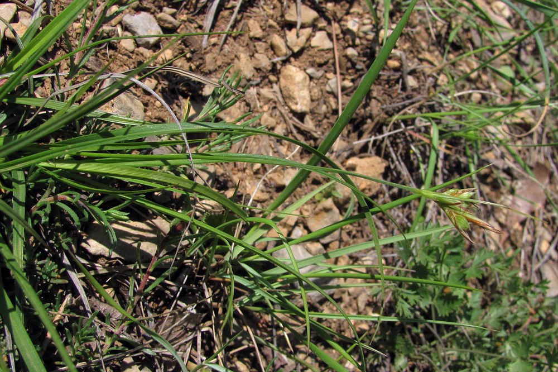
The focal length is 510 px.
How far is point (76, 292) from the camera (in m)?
0.17
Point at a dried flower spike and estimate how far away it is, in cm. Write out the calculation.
Position in the image: (460, 209)
Edges: (421, 190), (500, 233)
Apparent size = sqrt((500 - 421)^2 + (233 - 190)^2) = 90 px
Actual size: about 2.6 cm
Distance from the camera = focal length * actual size / apparent size = 510 * 2.6 / 90 = 14.7 cm
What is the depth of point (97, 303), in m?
0.17
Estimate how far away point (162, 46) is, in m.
0.21
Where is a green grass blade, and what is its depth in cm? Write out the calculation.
Position in the image: (146, 180)
Edges: (41, 163), (245, 211)
Apparent size = sqrt((245 - 41)^2 + (211 - 163)^2) = 210 px
Actual size: about 6.4 cm
Distance from the camera = focal length * actual size / apparent size = 510 * 6.4 / 210 = 15.5 cm
